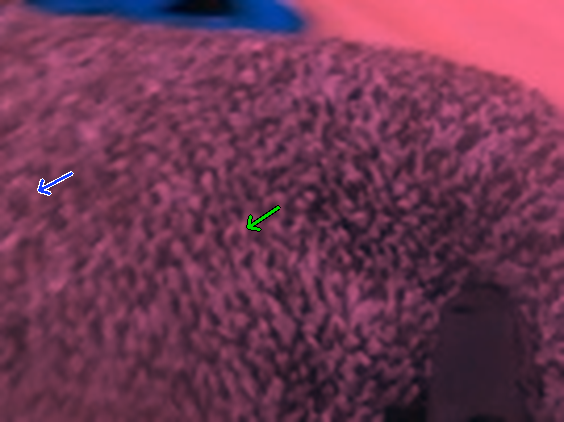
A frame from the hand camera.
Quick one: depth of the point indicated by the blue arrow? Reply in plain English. The z-distance from the camera to the point indicated by the blue arrow is 10.4cm.
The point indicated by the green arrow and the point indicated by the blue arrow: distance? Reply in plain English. In the real scene, the point indicated by the green arrow and the point indicated by the blue arrow are separated by 2.2cm, point to point.
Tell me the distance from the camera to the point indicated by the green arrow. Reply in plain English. The point indicated by the green arrow sits 9.9cm from the camera.
